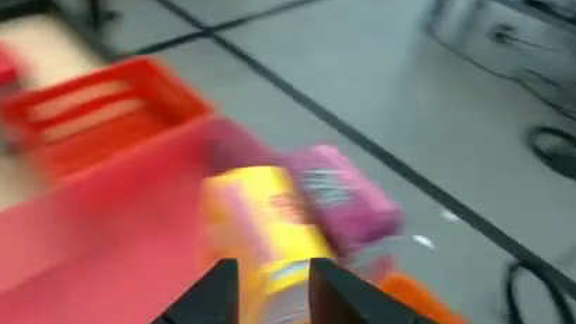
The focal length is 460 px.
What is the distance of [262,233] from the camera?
219 mm

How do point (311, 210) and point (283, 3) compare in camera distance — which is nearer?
point (311, 210)

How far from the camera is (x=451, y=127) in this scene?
2062 millimetres

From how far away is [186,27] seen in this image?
232.5 centimetres

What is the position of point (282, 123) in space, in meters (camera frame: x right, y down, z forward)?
(-0.030, -0.155, 1.891)

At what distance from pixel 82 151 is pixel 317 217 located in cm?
27.0

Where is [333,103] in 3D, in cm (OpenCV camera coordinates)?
(18.6, -24.9, 204.8)

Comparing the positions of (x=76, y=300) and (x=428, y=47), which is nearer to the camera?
(x=76, y=300)

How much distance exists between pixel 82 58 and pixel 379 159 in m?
1.436

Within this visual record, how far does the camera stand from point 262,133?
1.826 meters

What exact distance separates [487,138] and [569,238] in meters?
0.525

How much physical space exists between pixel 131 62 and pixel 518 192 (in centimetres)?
173.5

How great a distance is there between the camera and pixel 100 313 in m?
0.302

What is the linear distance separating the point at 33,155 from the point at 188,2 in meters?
2.383

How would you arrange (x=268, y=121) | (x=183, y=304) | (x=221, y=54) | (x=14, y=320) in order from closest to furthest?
(x=183, y=304), (x=14, y=320), (x=268, y=121), (x=221, y=54)

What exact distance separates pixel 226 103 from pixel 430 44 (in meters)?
1.264

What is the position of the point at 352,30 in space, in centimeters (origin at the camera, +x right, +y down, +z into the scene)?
(33.3, -69.9, 256.6)

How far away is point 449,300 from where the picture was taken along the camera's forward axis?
1.404 meters

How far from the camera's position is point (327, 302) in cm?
8.9

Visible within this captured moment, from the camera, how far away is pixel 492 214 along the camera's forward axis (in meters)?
1.710

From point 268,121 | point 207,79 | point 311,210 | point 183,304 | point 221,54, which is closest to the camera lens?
point 183,304

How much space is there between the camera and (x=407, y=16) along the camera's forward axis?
2.807 meters
